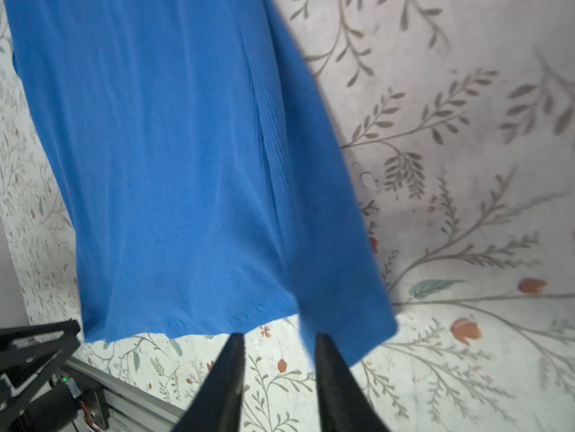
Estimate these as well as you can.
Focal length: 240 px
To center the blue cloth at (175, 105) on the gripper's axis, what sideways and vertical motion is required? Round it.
Left 7 cm / up 7 cm.
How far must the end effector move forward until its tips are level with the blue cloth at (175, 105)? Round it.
12 cm.
